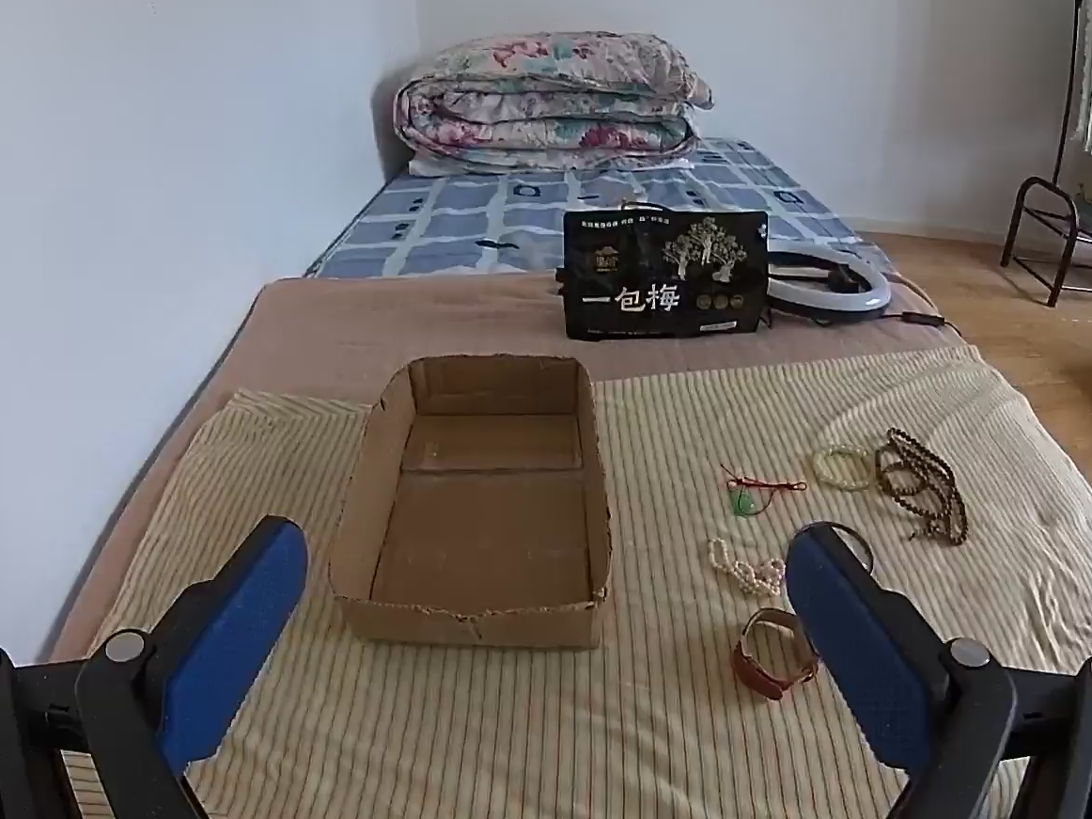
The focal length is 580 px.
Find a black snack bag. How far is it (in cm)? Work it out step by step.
Pixel: (640, 270)
Edges: (663, 209), (663, 336)
Size in the image = 336 - 209 = 127 px
True size ~ 14.5 cm
Depth = focal length * true size / size in the image = 580 * 14.5 / 127 = 66.2 cm
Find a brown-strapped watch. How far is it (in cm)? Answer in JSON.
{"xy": [771, 686], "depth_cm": 29.8}
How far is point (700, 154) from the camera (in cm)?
150.8
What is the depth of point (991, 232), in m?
1.813
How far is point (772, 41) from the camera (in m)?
1.534
